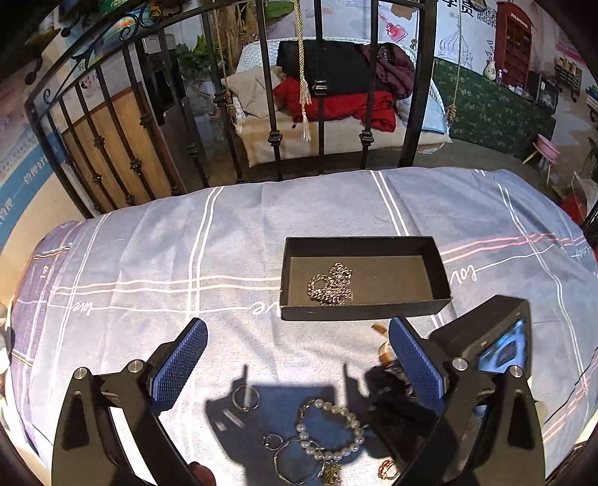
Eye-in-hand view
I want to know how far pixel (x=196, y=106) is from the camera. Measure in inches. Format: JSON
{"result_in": 55.7}
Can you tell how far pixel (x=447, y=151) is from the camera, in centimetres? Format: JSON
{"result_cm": 139.0}
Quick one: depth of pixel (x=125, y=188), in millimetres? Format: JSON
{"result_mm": 609}
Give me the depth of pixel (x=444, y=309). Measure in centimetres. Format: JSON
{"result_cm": 24.6}
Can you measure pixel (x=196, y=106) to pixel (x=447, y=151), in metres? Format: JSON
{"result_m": 2.002}
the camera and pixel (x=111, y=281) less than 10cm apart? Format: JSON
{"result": false}
